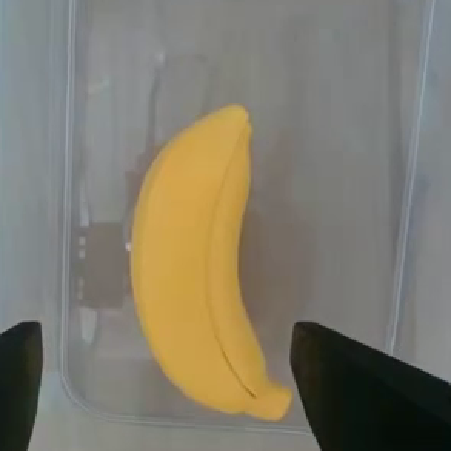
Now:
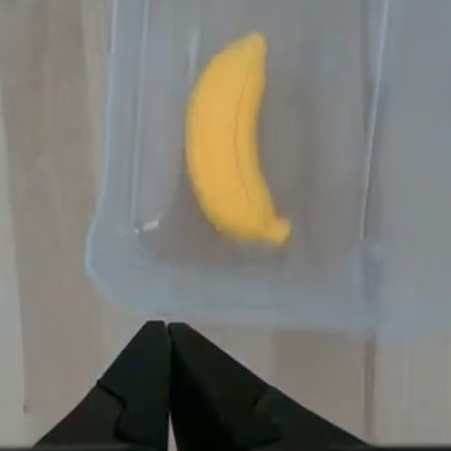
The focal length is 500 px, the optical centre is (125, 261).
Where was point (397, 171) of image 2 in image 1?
[440, 294]
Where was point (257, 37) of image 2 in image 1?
[239, 114]
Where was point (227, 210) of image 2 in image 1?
[196, 382]
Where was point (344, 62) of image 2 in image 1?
[364, 139]
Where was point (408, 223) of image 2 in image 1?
out of view
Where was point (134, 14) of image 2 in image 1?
[55, 67]
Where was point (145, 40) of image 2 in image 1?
[73, 106]
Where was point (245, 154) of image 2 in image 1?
[223, 300]
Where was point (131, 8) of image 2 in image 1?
[50, 58]
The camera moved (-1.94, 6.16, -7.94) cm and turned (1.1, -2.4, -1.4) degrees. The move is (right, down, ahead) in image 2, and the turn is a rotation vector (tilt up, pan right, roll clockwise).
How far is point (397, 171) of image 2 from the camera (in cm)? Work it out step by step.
Same point in image 1: (440, 294)
Lens distortion: small
Corrected for the turn = (440, 294) rotated by (-1.1, 2.4, 1.4) degrees = (470, 313)
Disparity in y = 313 - 171 = 142 px
Pixels from centre = 313 - 261 = 52 px
Depth = (focal length × move down - pixels from centre × move ahead) / disparity = (500 × 6.16 - 52 × (-7.94)) / 142 = (3080 - (-412.88)) / 142 = 3492.88 / 142 = 24.6 cm
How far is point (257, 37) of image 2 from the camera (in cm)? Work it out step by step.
Same point in image 1: (239, 114)
Lens distortion: small
Corrected for the turn = (239, 114) rotated by (-1.1, 2.4, 1.4) degrees = (264, 126)
Disparity in y = 126 - 37 = 89 px
Pixels from centre = 126 - 261 = -135 px
Depth = (focal length × move down - pixels from centre × move ahead) / disparity = (500 × 6.16 - (-135) × (-7.94)) / 89 = (3080 - 1071.9) / 89 = 2008.1 / 89 = 22.6 cm
